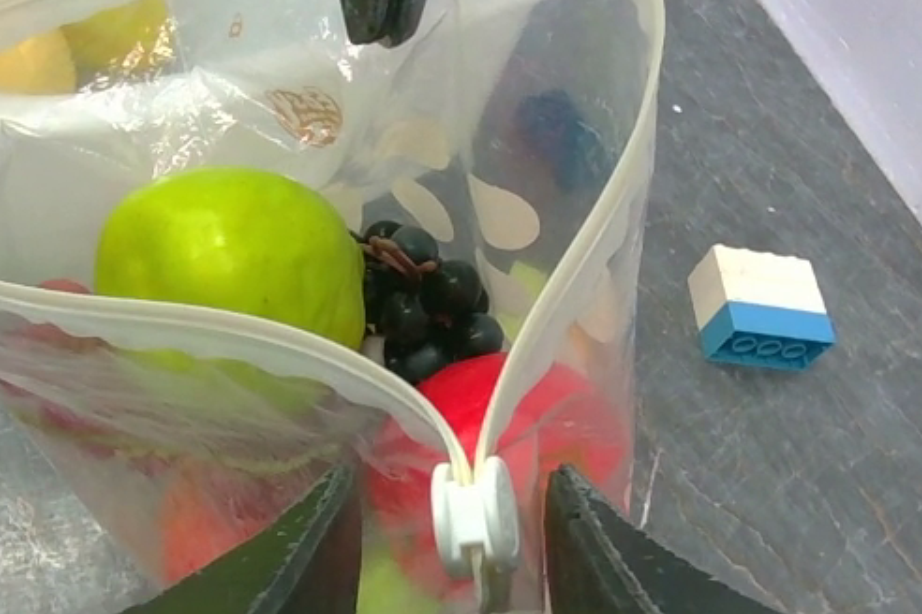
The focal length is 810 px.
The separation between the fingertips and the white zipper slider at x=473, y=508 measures 0.023 m.
